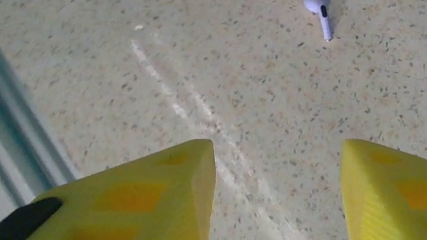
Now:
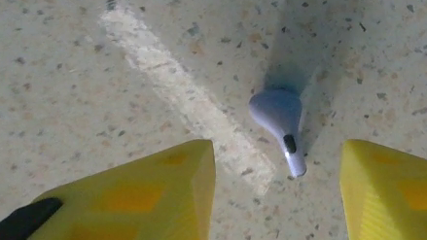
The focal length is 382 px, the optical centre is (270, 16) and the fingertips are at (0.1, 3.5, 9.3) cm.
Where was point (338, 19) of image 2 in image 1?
out of view
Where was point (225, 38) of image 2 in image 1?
out of view
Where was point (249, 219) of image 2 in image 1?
[300, 75]
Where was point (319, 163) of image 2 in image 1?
[340, 38]
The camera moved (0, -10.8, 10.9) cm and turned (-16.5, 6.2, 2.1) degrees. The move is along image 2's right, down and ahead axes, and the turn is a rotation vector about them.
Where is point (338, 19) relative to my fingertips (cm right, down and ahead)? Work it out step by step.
Same point in image 1: out of view, so can't triangulate
Depth ≈ 11.6 cm
Right of the camera = (x - centre x) × depth / focal length = (338 - 270) × 11.6 / 382 = 2.1 cm
Down from the camera = (y - centre y) × depth / focal length = (19 - 16) × 11.6 / 382 = 0.1 cm
From the fingertips = (right, down, depth) - fingertips = (2.1, 0.1, 11.6) - (0.1, 3.5, 9.3) = (2.0, -3.4, 2.3) cm
Is that point where the fingertips would close? no
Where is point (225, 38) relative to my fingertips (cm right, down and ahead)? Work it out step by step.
Same point in image 1: out of view, so can't triangulate
Depth ≈ 12.1 cm
Right of the camera = (x - centre x) × depth / focal length = (225 - 270) × 12.1 / 382 = -1.4 cm
Down from the camera = (y - centre y) × depth / focal length = (38 - 16) × 12.1 / 382 = 0.7 cm
From the fingertips = (right, down, depth) - fingertips = (-1.4, 0.7, 12.1) - (0.1, 3.5, 9.3) = (-1.5, -2.8, 2.8) cm
Is that point where the fingertips would close? no
